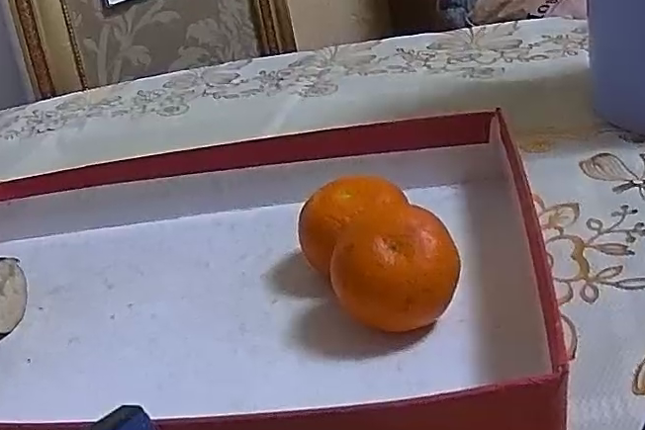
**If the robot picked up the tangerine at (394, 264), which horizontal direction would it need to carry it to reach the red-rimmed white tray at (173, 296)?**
Left

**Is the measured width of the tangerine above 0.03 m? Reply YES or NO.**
YES

